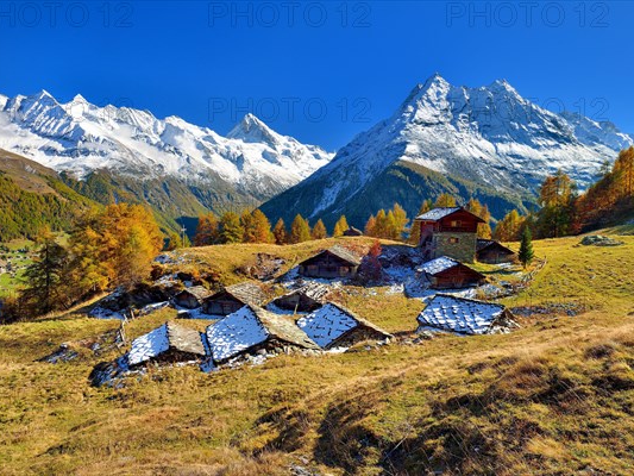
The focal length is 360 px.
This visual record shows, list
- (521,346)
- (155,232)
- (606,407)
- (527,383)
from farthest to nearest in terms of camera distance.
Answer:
(155,232) → (521,346) → (527,383) → (606,407)

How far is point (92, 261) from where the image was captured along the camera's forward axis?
51.5m

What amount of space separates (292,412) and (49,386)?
779 inches

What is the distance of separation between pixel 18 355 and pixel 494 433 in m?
39.6

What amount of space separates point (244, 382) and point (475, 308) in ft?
69.9

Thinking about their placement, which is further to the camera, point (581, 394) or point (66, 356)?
point (66, 356)

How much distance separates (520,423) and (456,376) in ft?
16.3

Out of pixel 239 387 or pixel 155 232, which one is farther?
pixel 155 232

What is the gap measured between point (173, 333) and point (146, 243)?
36359 mm

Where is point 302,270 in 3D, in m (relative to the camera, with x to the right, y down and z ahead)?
(-2.35, 5.53, 59.65)

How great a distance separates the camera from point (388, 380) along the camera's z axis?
17.1 metres

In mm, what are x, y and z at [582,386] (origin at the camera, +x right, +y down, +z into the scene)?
(8608, 4820, 11408)

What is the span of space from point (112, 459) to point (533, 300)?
42.2m

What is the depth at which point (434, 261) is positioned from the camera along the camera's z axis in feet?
182

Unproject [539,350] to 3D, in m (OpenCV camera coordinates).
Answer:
(9.75, 4.95, 15.45)

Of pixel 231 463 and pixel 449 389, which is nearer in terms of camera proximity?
pixel 231 463

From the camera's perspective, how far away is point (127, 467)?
1266 centimetres

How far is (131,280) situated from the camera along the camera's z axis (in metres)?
51.9

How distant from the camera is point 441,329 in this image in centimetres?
3108

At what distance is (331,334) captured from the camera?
31.0m

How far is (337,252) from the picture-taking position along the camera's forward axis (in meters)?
59.0

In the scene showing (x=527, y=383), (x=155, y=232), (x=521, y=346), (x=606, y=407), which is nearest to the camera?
(x=606, y=407)

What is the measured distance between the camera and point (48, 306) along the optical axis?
54.1 m
